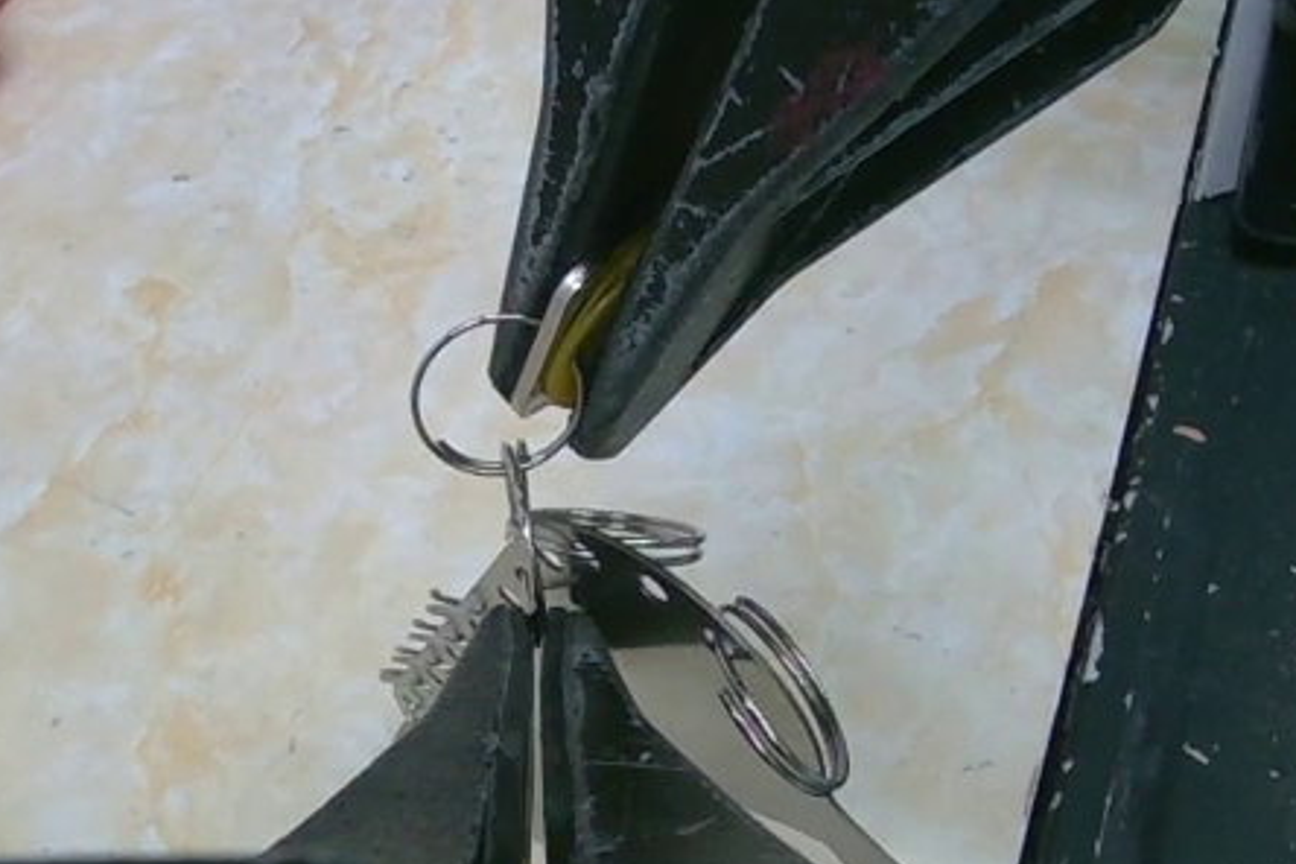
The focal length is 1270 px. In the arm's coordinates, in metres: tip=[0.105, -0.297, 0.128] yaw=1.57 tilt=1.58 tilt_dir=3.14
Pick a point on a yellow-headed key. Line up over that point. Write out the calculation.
Yellow-headed key: at (582, 325)
Where the gripper would land: (540, 648)
Gap right in the picture: about 0.012 m
Gap up in the picture: about 0.011 m
Picture right, in the arm's axes = (cos(yaw), sin(yaw)) = (cos(1.57), sin(1.57)) = (0.001, 1.000)
Picture up, in the arm's axes = (-sin(yaw), cos(yaw)) = (-1.000, 0.001)
Move = gap right * picture right + gap up * picture up = 0.012 * (0.001, 1.000) + 0.011 * (-1.000, 0.001) = (-0.011, 0.012) m
New position = tip + move = (0.105, -0.297) + (-0.011, 0.012) = (0.094, -0.285) m
Length of the move = sqrt((-0.011)^2 + 0.012^2) = 0.016 m
Lined up already (within 0.02 m)? 0.016 < 0.02, so yes
